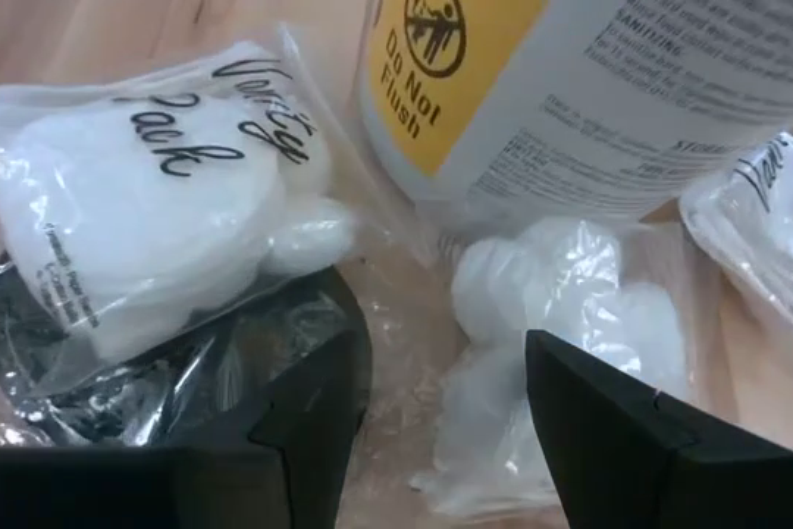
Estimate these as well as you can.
Suppose the gripper picks items starting from the bottom of the frame and working up. Which of the black round disc or the white pad pack does it pick first?
the black round disc

If objects were handed over in order from the top of the image to the bottom, which of the black round disc or the white pad pack would be handed over first?
the white pad pack

